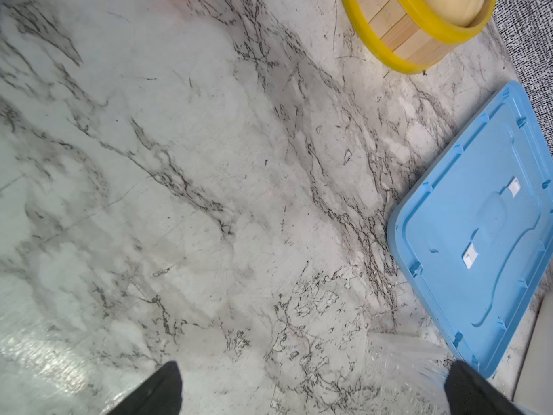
Input: Tell me the distance between the spot at pixel [213, 280] and the spot at pixel [254, 385]. (in millimeters) Number only.
Output: 87
Input: Say whether the spot at pixel [400, 342] sits closer to the lens than the spot at pixel [184, 220] does.
Output: No.
Input: Is it more than 100mm from the camera to the spot at pixel [27, 285]?
Output: Yes.
Input: Need depth of the spot at pixel [254, 385] from the camera. (in millimeters) Number only.
Output: 217
Input: Okay, the spot at pixel [493, 328] versus the spot at pixel [213, 280]: which one's closer to the camera?
Output: spot at pixel [213, 280]
Input: How far off is the spot at pixel [27, 285] from the spot at pixel [400, 342]? (in millimeters) Number only.
Output: 301
Input: Work out how far the spot at pixel [360, 317] is from the camera's viewpoint. (in millimeters) Number only.
Output: 256
Input: What's the 3D distance the spot at pixel [493, 328] to the spot at pixel [184, 220]? (in millimeters) Number only.
Output: 394
